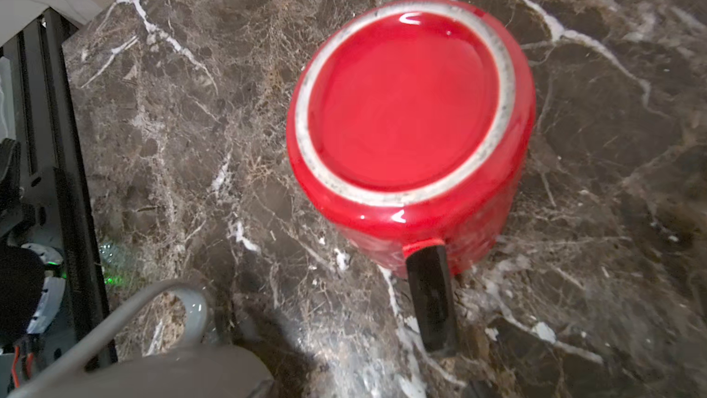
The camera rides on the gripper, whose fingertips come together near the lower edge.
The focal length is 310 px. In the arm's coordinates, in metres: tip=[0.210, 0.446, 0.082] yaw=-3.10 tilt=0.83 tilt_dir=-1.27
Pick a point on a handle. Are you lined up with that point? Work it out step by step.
Handle: pixel (425, 261)
Going straight down, the gripper lands at: (404, 370)
Error right in the image ≈ 0.020 m
Error up in the image ≈ 0.035 m
Image right, in the arm's axes = (cos(yaw), sin(yaw)) = (cos(-3.10), sin(-3.10)) = (-0.999, -0.042)
Image up, in the arm's axes = (-sin(yaw), cos(yaw)) = (0.042, -0.999)
Move = error right · image right + error up · image up = 0.020 · (-0.999, -0.042) + 0.035 · (0.042, -0.999) = (-0.019, -0.036) m
Target = tip + move = (0.210, 0.446) + (-0.019, -0.036) = (0.191, 0.410) m
Length of the move = √((-0.019)² + (-0.036)²) = 0.041 m
Lined up (within 0.02 m)? 0.041 ≥ 0.02, so no
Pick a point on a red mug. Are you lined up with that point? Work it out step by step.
Red mug: pixel (413, 110)
Going straight down, the gripper lands at: (404, 370)
Error right in the image ≈ 0.020 m
Error up in the image ≈ 0.077 m
Image right, in the arm's axes = (cos(yaw), sin(yaw)) = (cos(-3.10), sin(-3.10)) = (-0.999, -0.042)
Image up, in the arm's axes = (-sin(yaw), cos(yaw)) = (0.042, -0.999)
Move = error right · image right + error up · image up = 0.020 · (-0.999, -0.042) + 0.077 · (0.042, -0.999) = (-0.017, -0.078) m
Target = tip + move = (0.210, 0.446) + (-0.017, -0.078) = (0.193, 0.368) m
Length of the move = √((-0.017)² + (-0.078)²) = 0.080 m
Lined up (within 0.02 m)? 0.080 ≥ 0.02, so no
